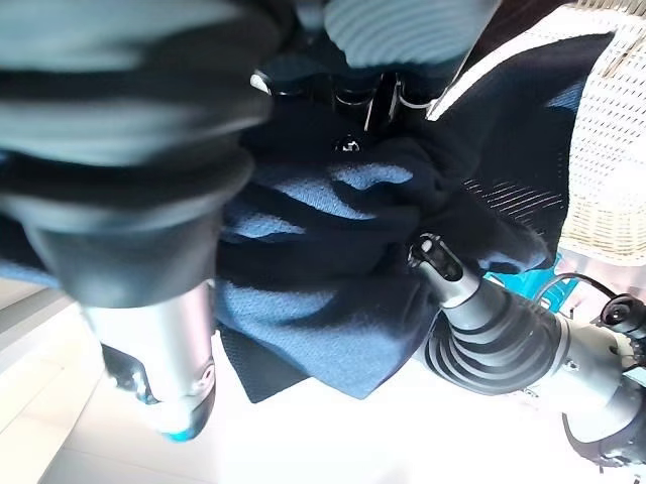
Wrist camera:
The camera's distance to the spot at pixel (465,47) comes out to 7.8 cm.
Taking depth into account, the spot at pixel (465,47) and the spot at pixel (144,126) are 7.7 cm apart.
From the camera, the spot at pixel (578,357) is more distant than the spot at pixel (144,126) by 11.6 cm.
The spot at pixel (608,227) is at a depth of 41.4 cm.
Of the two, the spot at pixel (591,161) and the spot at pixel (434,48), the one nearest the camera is the spot at pixel (434,48).
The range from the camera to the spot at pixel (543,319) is 15.9 cm.
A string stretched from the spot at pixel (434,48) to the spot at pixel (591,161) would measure 40.9 cm.
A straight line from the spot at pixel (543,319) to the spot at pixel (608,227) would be 38.1 cm long.
